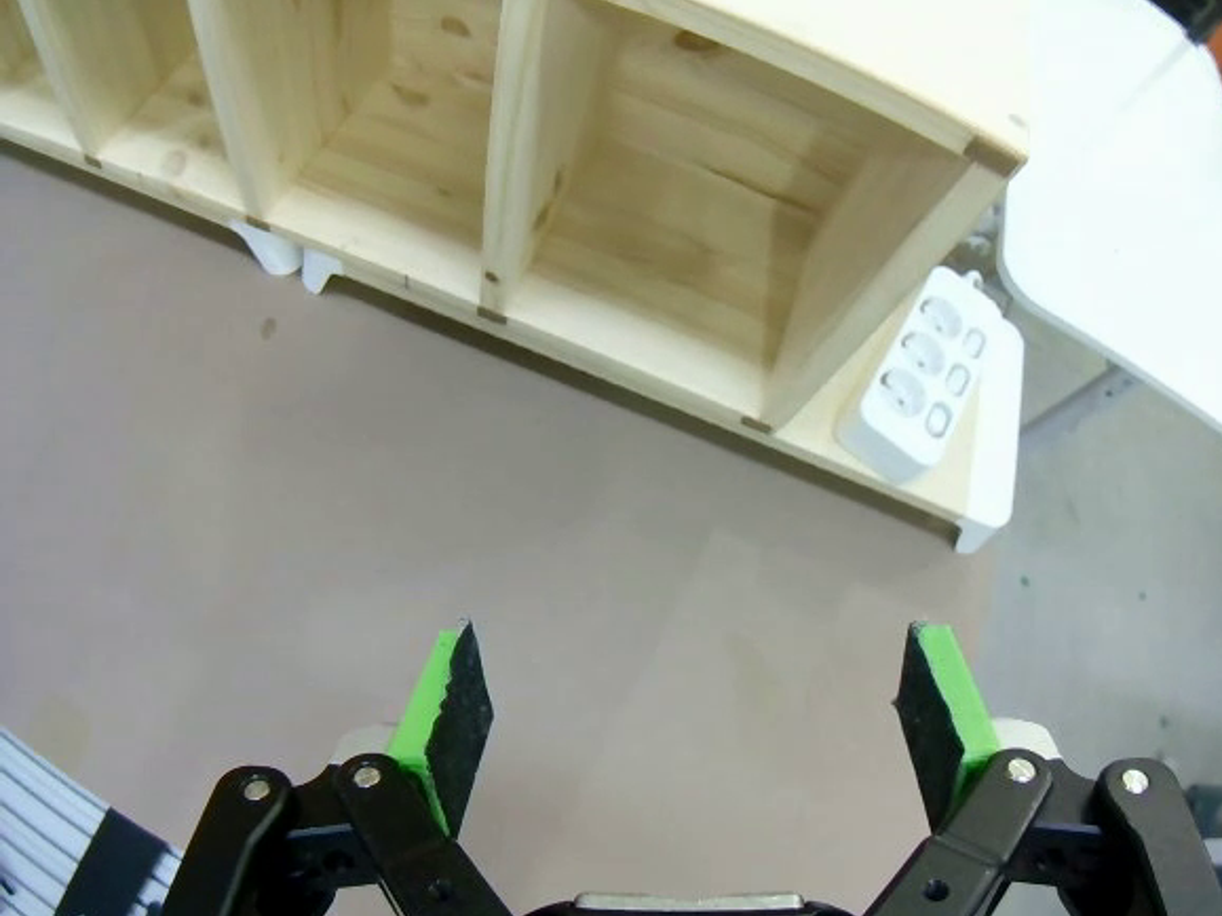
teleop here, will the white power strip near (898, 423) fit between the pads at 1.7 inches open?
No

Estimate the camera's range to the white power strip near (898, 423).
Roughly 19.7 inches

